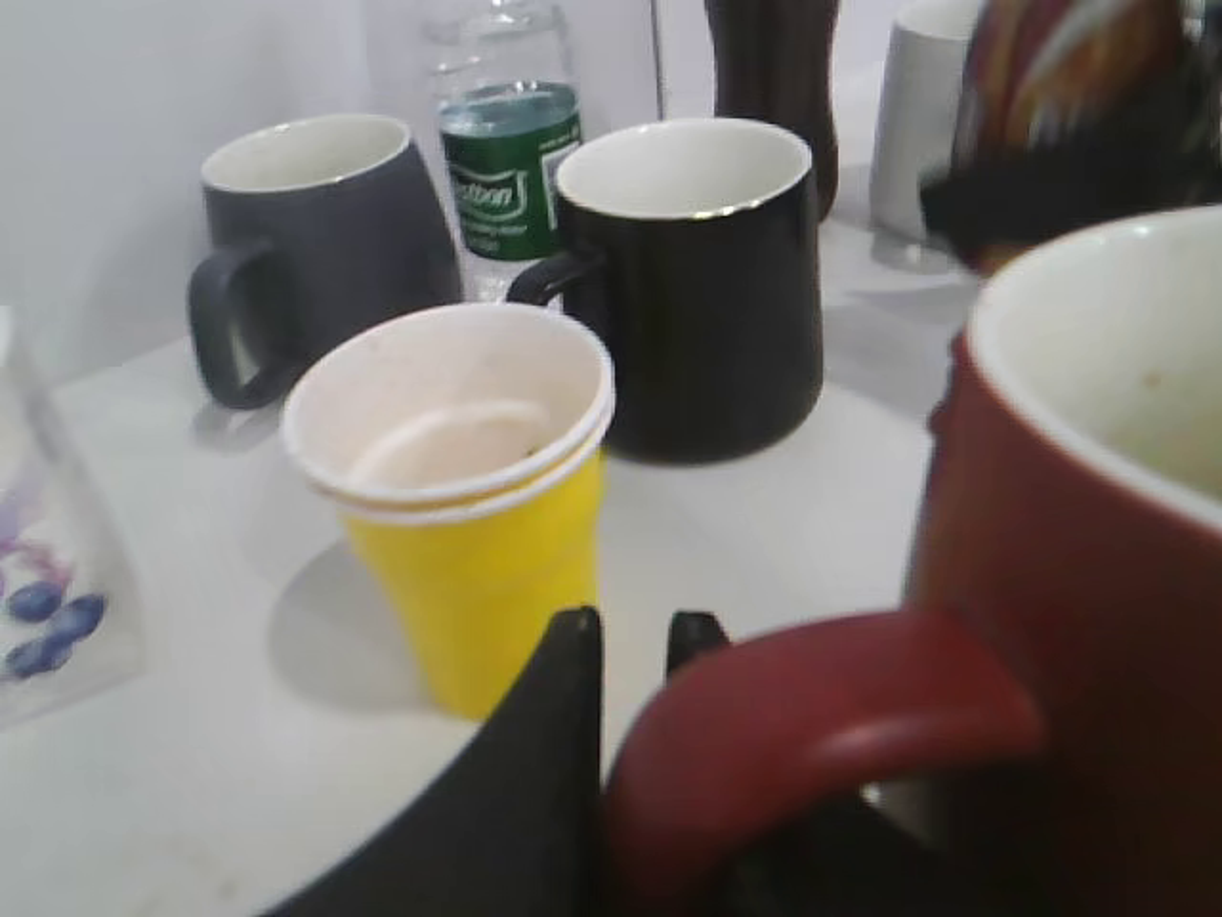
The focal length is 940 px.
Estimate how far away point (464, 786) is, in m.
0.078
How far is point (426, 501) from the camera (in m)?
0.156
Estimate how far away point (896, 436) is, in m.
0.256
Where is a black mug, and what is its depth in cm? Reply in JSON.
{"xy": [690, 262], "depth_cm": 22.4}
